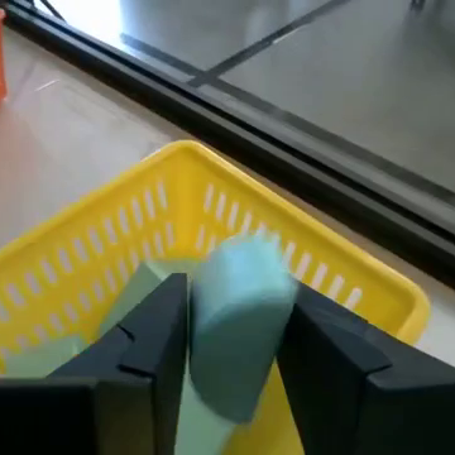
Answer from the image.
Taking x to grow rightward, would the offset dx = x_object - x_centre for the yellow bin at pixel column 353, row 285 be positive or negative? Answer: positive
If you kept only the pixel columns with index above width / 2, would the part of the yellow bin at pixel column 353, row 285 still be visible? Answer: yes
